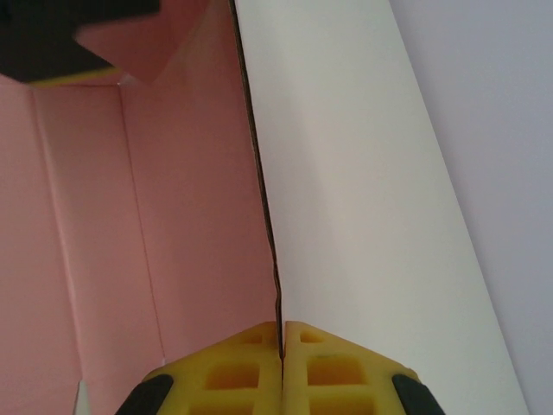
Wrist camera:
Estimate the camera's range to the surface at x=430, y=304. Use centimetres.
37.0
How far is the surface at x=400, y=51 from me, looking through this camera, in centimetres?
46.3
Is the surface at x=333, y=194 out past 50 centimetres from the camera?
No.
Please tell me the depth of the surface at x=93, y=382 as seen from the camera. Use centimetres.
16.2
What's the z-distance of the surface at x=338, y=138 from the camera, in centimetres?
32.8
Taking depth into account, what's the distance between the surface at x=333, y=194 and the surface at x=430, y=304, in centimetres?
18.0
